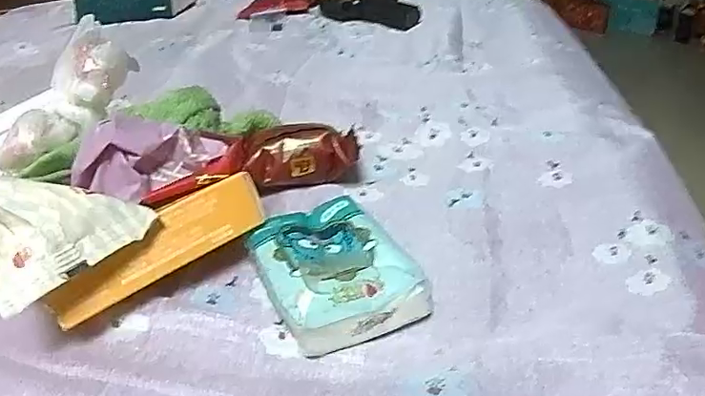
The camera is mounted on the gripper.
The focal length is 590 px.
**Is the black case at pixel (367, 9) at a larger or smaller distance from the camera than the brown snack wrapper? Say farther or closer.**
farther

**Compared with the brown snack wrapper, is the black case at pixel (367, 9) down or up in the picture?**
up

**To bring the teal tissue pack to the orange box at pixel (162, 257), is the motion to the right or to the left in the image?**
left

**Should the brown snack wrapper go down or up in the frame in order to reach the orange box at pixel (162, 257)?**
down

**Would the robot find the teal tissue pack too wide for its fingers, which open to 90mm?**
no

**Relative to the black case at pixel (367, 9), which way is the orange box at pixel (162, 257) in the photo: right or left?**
left

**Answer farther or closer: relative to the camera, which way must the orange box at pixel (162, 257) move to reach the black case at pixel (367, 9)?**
farther

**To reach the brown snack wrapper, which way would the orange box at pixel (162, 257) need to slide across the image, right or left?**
right

